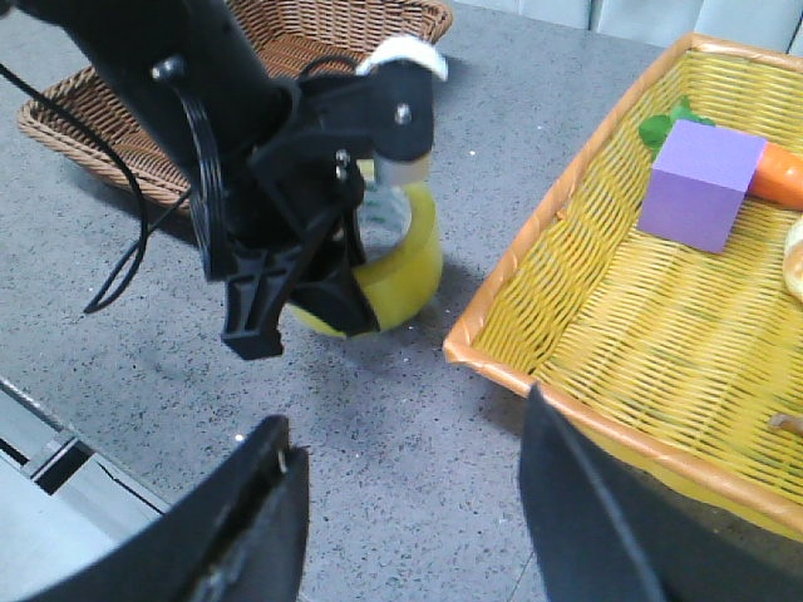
- Panning which way, left or right, would carry the yellow basket at (661, 344) out of view before it ever reaches the centre?
- left
- Which half of the photo, left or right, would you crop off to keep the carrot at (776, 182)?
- left
- If the gripper sweeps from the far left of the camera view to the far right, does it pass the purple block at (704, 168) after or before passing its current position?
- after
- From the camera's perspective, if the gripper moves sideways to knock the carrot aside, is the gripper side farthest from the carrot its left or right?
- left
